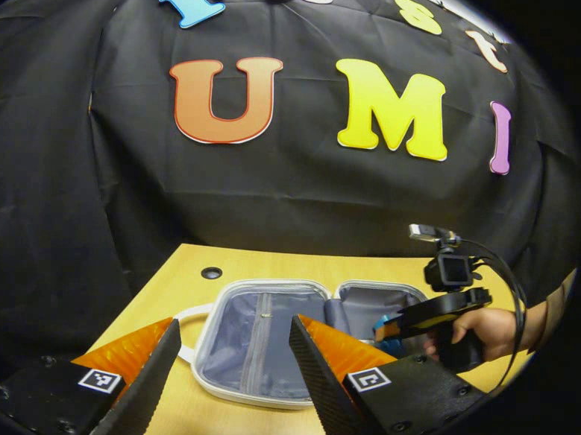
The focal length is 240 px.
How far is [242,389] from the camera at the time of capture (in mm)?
205

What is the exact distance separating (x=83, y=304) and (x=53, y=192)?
39.7cm

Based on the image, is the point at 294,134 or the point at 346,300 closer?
the point at 346,300

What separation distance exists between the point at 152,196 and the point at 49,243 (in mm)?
332

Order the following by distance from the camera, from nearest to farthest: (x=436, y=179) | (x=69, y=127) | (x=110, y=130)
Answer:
(x=69, y=127) → (x=110, y=130) → (x=436, y=179)

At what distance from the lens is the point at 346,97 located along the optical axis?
51.7cm

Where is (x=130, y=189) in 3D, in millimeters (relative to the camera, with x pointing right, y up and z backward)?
(-441, 93, -544)

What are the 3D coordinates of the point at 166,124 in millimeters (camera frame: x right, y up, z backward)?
(-308, 283, -507)

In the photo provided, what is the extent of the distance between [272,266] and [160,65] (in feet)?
2.271

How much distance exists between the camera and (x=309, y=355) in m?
0.107

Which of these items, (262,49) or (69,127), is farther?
(262,49)

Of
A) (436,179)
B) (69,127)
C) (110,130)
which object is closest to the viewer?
(69,127)

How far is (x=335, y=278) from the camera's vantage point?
558 millimetres

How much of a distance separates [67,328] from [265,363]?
679mm

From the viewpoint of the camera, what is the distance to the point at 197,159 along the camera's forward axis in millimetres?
548

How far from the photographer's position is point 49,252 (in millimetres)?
349

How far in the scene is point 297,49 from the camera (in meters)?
0.476

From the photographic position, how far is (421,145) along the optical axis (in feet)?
1.815

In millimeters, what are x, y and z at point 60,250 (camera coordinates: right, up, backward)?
(-576, -98, -380)

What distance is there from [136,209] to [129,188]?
0.073 m

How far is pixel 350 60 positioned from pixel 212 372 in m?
0.778

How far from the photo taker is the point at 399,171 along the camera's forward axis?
57.6cm
